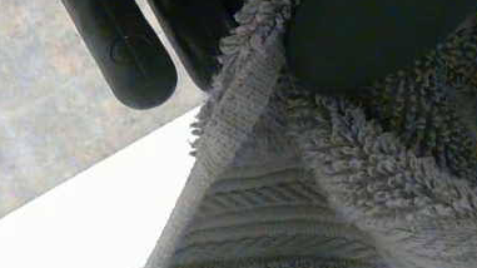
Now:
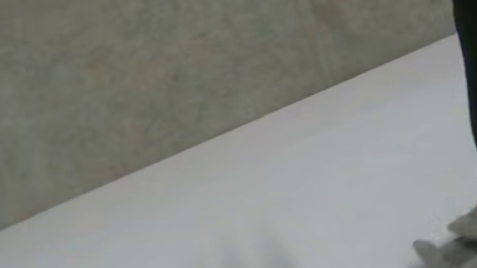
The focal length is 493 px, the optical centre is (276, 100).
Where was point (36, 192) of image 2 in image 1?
[28, 180]
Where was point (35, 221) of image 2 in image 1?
[31, 207]
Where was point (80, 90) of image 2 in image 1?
[55, 78]
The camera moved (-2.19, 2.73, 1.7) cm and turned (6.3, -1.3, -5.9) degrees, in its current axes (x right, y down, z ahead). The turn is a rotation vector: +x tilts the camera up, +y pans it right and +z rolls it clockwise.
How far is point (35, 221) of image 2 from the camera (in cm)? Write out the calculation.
Same point in image 1: (31, 207)
Lens distortion: small
Without the rotation = (31, 207) rotated by (-6.3, 1.3, 5.9) degrees = (26, 238)
Parallax in y = 238 - 221 = 17 px
Pixels from centre = 238 - 100 = 138 px
Depth = (focal length * move down - pixels from centre * move ahead) / parallax = (493 * 2.73 - 138 * 1.7) / 17 = (1345.89 - 234.6) / 17 = 1111.29 / 17 = 65.4 cm
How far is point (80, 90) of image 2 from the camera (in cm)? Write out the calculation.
Same point in image 1: (55, 78)
Lens distortion: small
Without the rotation = (55, 78) rotated by (-6.3, 1.3, 5.9) degrees = (69, 110)
Parallax in y = 110 - 90 = 20 px
Pixels from centre = 110 - 100 = 10 px
Depth = (focal length * move down - pixels from centre * move ahead) / parallax = (493 * 2.73 - 10 * 1.7) / 20 = (1345.89 - 17) / 20 = 1328.89 / 20 = 66.4 cm
